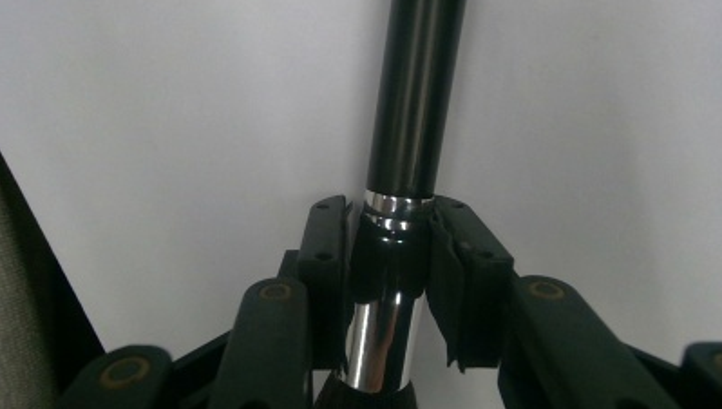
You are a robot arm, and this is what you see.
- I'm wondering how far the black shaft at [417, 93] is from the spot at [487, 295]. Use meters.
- Just about 0.040 m.
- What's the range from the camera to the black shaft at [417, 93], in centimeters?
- 7.5 cm, roughly.
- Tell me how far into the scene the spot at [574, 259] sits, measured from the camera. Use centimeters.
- Somewhere near 10.6 cm.
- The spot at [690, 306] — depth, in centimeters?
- That's 10.9 cm.
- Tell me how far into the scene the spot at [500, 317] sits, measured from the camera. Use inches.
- Looks like 2.8 in.
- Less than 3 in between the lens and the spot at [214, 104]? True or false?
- false
